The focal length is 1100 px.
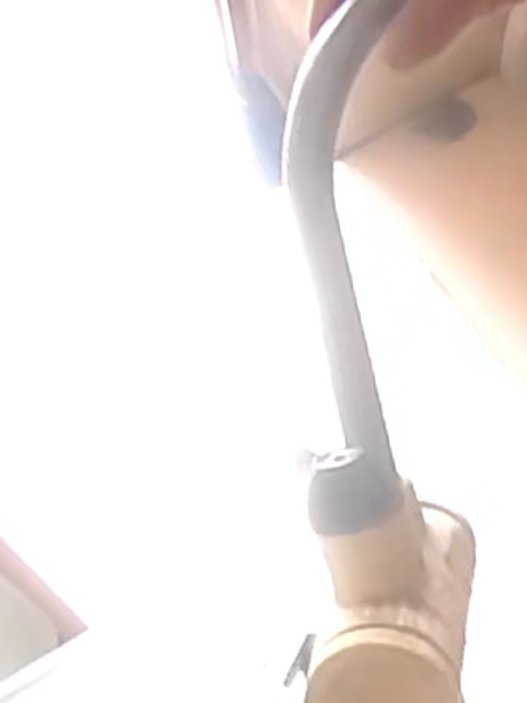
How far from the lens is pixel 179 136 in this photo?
2035mm

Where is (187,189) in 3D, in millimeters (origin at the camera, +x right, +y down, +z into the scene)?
(-134, -287, 2067)

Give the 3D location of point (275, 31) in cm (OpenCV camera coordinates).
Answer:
(2.1, -45.1, 165.8)

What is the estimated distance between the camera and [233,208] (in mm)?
2073

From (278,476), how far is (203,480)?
0.482 feet

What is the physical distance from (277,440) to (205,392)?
165mm

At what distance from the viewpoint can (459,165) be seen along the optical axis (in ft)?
5.652

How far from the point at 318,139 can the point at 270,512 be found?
1.685 m

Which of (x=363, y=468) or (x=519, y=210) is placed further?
(x=519, y=210)

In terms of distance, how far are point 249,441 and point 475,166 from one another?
0.694m

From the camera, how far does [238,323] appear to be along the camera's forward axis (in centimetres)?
211.9

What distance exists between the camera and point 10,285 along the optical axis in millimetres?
2088

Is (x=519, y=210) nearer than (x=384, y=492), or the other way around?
(x=384, y=492)

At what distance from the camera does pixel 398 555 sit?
45.5 cm

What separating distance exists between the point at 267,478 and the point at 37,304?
0.529m

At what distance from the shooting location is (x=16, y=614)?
151.0cm

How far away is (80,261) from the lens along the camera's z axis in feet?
6.810

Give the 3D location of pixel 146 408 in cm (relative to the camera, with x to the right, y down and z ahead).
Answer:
(-22.4, 11.2, 214.2)

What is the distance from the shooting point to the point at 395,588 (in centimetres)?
45.5

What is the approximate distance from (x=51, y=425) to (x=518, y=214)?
98.0cm
